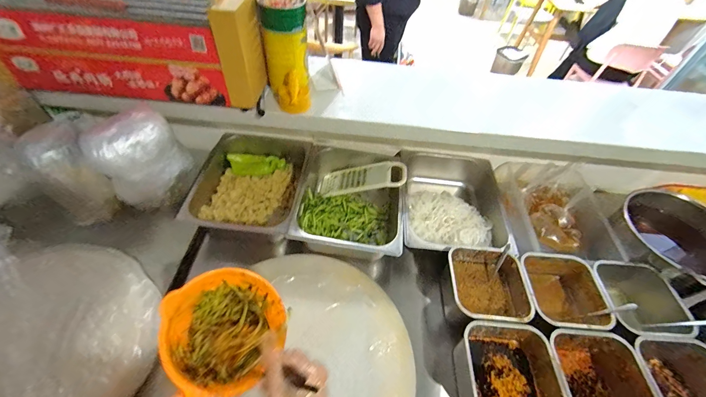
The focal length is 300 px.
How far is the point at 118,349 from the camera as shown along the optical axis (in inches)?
20.64

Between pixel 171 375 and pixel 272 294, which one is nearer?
pixel 171 375

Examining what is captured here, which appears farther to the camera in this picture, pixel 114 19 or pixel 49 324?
pixel 114 19

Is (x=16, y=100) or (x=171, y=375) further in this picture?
(x=16, y=100)

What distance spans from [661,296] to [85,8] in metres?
1.354

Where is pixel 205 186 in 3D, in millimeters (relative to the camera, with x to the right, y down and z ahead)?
(-381, -31, 784)

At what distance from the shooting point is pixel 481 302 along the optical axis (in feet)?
2.128

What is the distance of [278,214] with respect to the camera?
83.7 centimetres

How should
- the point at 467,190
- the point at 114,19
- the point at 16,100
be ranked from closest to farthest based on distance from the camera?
the point at 114,19 → the point at 16,100 → the point at 467,190

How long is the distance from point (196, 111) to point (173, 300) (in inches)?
18.25

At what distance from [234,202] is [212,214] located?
71 mm

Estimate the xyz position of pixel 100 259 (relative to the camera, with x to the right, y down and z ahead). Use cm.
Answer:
(-51.3, 12.5, 61.7)

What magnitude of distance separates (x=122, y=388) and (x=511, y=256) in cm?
78.0

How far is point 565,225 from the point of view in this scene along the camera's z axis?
0.823 metres

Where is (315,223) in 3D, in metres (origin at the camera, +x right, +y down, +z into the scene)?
(-0.099, 0.065, 0.798)

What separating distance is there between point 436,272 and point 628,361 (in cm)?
37.8

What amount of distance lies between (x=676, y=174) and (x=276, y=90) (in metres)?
1.231

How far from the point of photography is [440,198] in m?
0.809

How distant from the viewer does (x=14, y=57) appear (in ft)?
2.043

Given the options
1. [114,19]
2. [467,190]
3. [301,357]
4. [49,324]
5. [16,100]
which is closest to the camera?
[301,357]

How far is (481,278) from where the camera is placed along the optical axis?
0.688 m

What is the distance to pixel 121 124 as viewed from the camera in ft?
2.027

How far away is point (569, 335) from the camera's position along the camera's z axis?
0.577 metres
